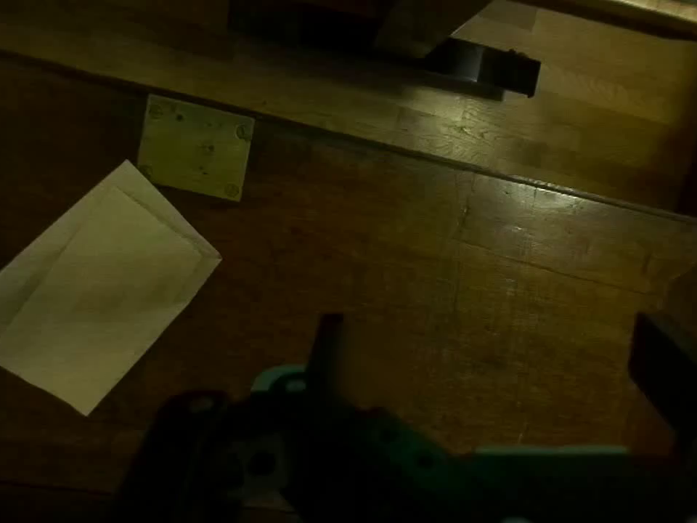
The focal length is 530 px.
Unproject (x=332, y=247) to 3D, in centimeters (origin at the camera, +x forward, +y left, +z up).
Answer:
(45.2, 1.3, 1.2)

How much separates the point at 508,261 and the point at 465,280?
43 millimetres

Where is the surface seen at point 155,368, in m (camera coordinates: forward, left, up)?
(0.459, 0.160, -0.089)

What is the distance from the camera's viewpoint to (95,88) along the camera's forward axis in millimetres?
419

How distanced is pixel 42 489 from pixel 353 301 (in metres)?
0.305

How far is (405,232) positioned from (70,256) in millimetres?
266

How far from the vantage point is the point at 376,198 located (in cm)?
44.8

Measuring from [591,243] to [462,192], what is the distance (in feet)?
0.435

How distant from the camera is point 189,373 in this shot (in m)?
0.461

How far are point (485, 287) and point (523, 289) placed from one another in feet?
0.118

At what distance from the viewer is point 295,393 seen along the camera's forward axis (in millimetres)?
114

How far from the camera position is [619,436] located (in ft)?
1.673

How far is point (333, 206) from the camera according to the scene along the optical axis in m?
0.446

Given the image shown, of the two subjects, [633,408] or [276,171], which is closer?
[276,171]

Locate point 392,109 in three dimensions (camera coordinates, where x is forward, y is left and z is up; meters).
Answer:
(1.180, -0.099, 0.338)

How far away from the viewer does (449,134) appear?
1199 mm

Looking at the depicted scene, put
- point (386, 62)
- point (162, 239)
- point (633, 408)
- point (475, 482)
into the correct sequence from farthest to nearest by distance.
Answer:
1. point (386, 62)
2. point (633, 408)
3. point (162, 239)
4. point (475, 482)

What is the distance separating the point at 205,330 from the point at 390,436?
0.387 meters

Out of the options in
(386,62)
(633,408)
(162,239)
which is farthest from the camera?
(386,62)

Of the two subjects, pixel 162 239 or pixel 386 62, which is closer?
pixel 162 239

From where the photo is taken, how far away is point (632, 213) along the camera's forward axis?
47.3cm

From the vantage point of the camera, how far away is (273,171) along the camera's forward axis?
43.8 centimetres

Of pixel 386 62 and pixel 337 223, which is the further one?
pixel 386 62
